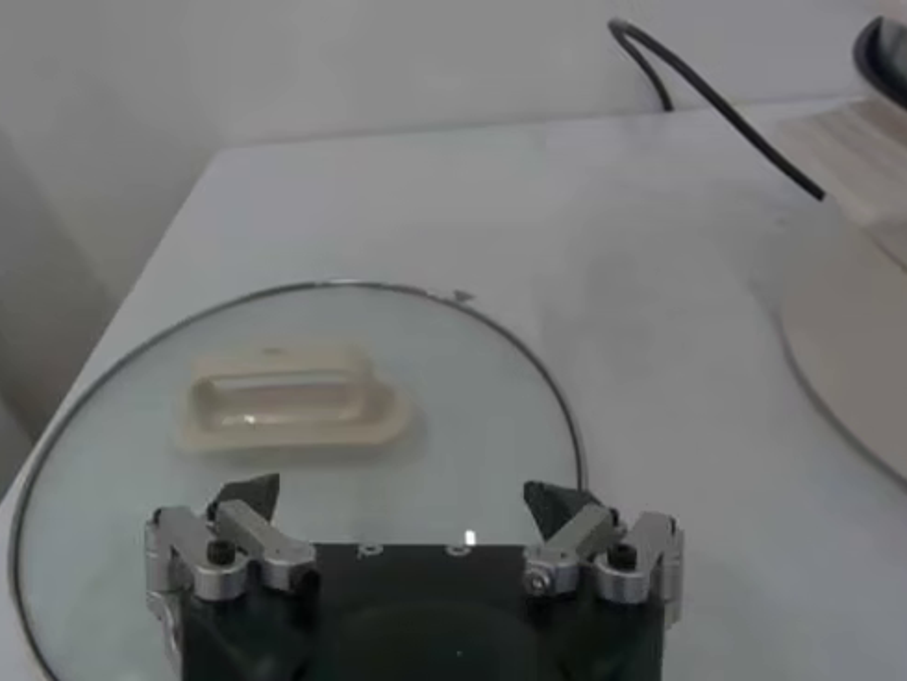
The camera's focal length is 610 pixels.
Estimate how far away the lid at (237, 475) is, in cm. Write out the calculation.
Actual size ≈ 28.8 cm
Edges: (11, 560), (540, 363)
Size in the image = √((540 - 11)² + (560 - 363)²) = 564 px
Depth = focal length × actual size / size in the image = 610 × 28.8 / 564 = 31.1 cm
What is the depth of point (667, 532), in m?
0.16
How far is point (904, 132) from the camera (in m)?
0.22
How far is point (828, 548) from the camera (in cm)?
25.1
